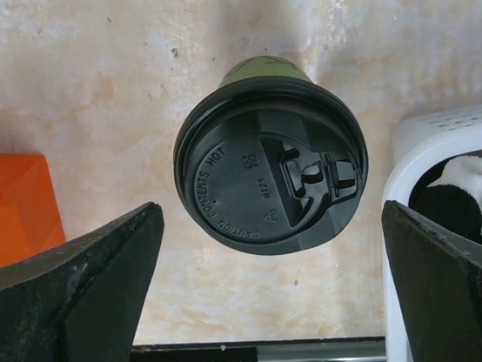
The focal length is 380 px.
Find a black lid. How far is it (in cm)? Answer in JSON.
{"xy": [272, 165], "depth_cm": 16.1}
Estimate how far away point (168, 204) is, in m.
0.31
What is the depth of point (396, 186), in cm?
19.0
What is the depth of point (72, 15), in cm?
23.6
